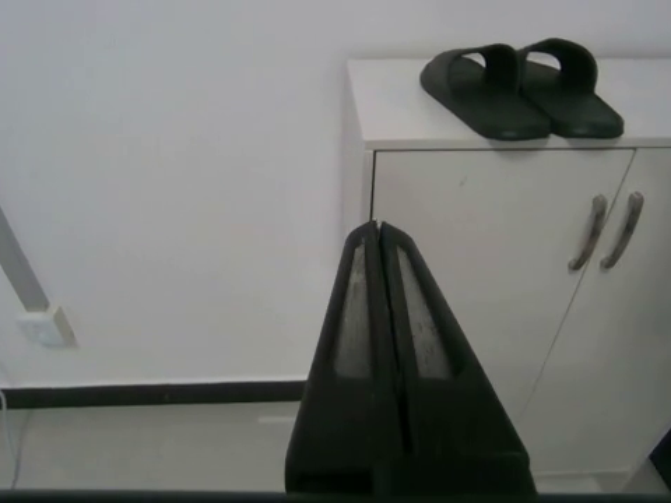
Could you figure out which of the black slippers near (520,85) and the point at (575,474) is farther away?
The point at (575,474)
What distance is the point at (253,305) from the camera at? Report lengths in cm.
About 79.8 cm
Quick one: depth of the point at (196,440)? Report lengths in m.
About 0.881 m
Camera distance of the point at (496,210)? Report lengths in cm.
About 41.1 cm
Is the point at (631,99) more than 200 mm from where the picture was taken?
Yes
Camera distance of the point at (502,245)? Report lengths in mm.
About 436 mm
